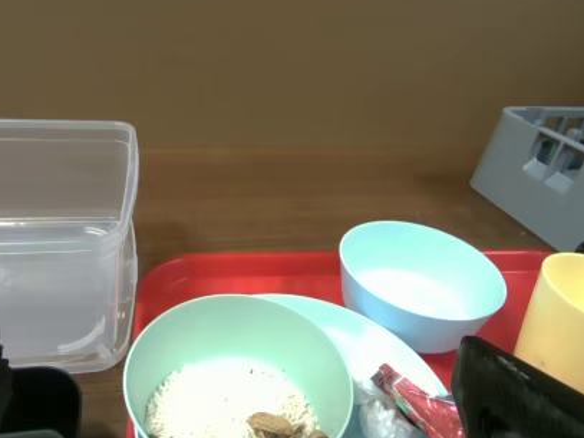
- How wide must the gripper open to fit around the bowl at x=422, y=282 (cm)? Leave out the unit.
= 11.6
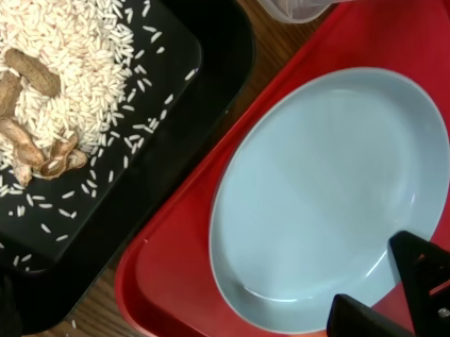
- How wide must the gripper open to fit around the plate at x=335, y=182 (cm)? Leave out the unit.
= 18.8
